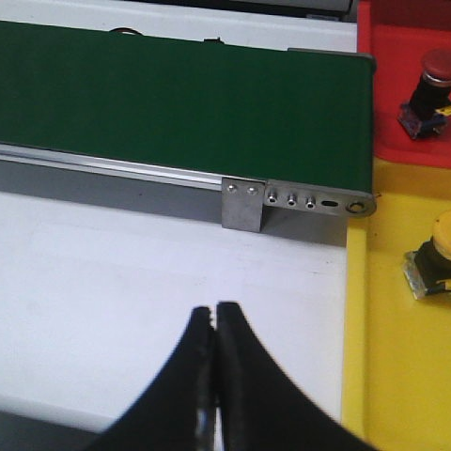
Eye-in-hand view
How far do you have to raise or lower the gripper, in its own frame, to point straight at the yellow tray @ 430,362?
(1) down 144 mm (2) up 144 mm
(1)
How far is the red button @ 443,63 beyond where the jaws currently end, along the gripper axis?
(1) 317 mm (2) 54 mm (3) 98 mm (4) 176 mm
(1)
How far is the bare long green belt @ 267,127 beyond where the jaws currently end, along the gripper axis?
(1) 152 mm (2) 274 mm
(2)
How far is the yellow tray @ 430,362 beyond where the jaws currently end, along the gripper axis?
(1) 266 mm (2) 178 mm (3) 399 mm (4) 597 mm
(2)
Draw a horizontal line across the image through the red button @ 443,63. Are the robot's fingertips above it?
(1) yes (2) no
(2)
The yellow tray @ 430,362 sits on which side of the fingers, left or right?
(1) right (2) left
(1)
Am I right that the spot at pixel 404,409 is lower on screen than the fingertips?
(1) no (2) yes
(2)
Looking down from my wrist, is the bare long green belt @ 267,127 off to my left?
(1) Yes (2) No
(2)
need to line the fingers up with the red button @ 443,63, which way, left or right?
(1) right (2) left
(1)
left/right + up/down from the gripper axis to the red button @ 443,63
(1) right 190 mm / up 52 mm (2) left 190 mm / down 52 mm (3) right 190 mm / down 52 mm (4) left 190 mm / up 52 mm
(1)
